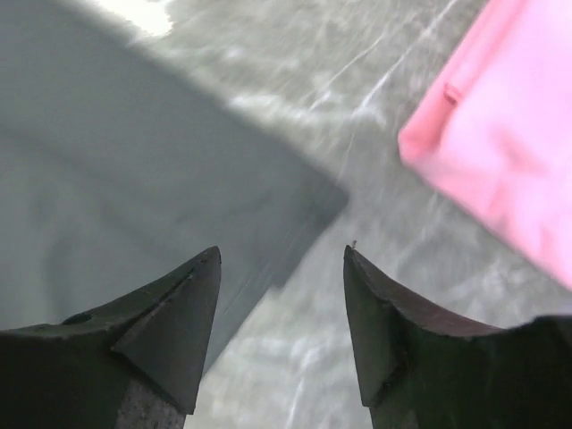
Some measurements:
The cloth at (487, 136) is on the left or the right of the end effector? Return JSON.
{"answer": "right"}
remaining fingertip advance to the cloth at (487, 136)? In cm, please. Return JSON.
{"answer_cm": 8.9}
